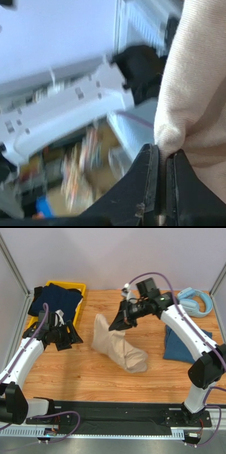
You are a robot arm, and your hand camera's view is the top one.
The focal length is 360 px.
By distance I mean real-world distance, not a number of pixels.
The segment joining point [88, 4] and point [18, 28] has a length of 16.2 cm.
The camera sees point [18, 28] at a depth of 79.8 cm.
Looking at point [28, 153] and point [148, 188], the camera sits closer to point [148, 188].
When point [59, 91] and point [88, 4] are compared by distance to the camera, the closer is point [59, 91].
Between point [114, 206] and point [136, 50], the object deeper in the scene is point [136, 50].
